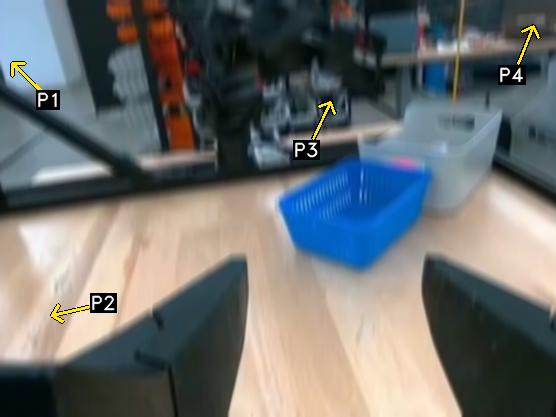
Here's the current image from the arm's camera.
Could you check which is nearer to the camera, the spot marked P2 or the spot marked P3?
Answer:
spot marked P2
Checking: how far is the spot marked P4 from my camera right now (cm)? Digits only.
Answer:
248
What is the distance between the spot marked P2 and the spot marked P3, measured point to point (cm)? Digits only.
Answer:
209
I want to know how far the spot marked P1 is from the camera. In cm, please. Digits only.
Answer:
469
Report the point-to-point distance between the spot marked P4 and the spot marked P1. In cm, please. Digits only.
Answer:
488
